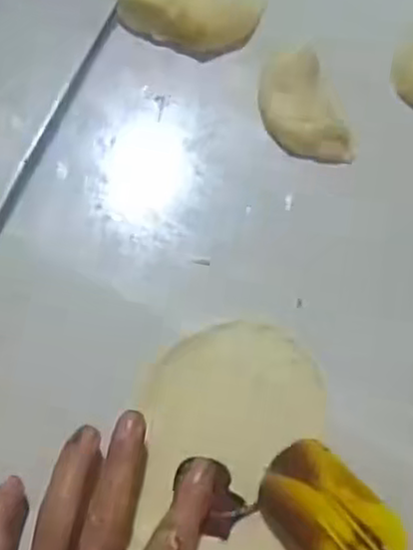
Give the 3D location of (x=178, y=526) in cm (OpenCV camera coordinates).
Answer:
(-1.4, 11.8, 35.1)

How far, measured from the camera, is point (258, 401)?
386 millimetres

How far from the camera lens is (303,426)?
0.388m

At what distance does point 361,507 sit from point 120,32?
29.9 cm

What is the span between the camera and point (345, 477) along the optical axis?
340 millimetres

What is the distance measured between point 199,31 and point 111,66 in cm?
5.7

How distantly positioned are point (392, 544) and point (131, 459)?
0.123 m

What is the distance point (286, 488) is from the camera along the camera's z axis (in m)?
0.355

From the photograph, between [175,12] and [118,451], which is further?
[175,12]

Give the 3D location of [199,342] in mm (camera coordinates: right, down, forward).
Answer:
(-4, 36, 392)

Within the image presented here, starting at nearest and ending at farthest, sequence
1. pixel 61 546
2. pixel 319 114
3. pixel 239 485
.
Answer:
pixel 61 546, pixel 239 485, pixel 319 114

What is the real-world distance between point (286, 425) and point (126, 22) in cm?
25.4

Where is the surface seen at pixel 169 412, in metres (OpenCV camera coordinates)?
(-0.020, 0.071, 0.382)

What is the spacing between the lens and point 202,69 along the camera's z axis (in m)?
0.439

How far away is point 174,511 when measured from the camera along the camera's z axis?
1.167 ft

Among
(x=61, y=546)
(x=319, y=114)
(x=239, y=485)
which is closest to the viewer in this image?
(x=61, y=546)

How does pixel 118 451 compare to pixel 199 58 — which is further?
pixel 199 58

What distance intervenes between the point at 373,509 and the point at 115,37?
300 millimetres

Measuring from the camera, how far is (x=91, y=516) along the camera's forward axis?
1.119ft

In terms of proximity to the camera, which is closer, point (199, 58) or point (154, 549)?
point (154, 549)

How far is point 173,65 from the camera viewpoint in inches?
17.18

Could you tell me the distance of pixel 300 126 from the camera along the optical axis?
41.5 centimetres

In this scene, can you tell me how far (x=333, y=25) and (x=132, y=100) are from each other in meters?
0.143
